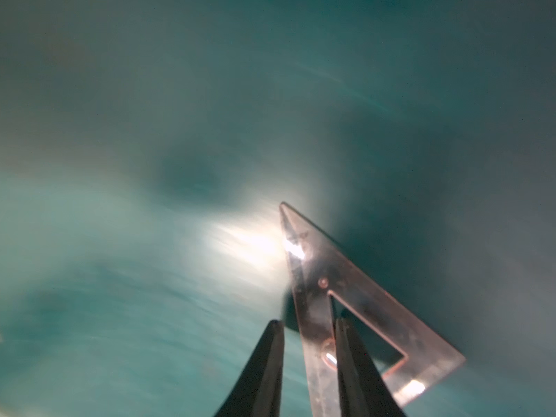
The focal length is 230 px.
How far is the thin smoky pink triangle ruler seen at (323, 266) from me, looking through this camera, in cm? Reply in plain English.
From where the picture was taken, the thin smoky pink triangle ruler seen at (323, 266) is about 9.3 centimetres away.
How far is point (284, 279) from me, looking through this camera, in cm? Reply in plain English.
From where the picture was taken, point (284, 279) is about 10.2 centimetres away.
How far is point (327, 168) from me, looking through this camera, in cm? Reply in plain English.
From where the picture was taken, point (327, 168) is about 8.4 centimetres away.
